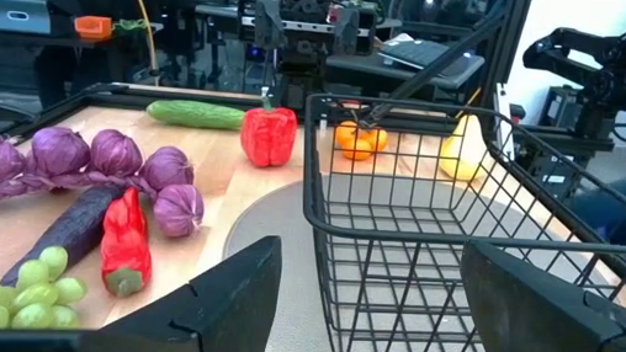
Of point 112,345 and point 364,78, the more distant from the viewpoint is point 364,78.
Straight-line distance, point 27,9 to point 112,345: 2.434 m.
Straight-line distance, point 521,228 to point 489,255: 0.490 m.
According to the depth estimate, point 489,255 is 0.087 m from the camera.
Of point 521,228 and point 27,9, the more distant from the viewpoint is point 27,9.
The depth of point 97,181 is 0.446 m.
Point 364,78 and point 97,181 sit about 0.711 m from each other.
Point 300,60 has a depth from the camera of 0.604 m.
